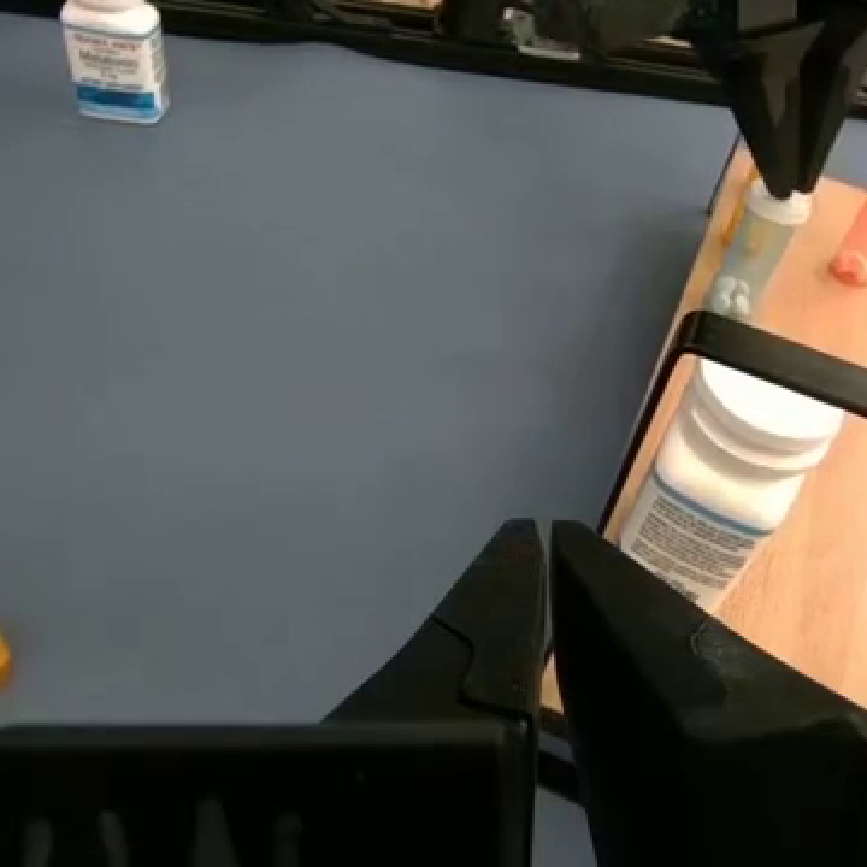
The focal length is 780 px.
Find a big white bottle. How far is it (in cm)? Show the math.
Position in the image: (114, 39)
Opposite edges: (70, 65), (163, 58)
Apparent size = sqrt((163 - 70)**2 + (65 - 58)**2) = 93 px
Actual size ~ 5.4 cm
Depth = focal length * actual size / apparent size = 780 * 5.4 / 93 = 45.3 cm
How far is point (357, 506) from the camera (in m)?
0.31
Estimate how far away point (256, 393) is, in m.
0.34
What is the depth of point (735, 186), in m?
0.44
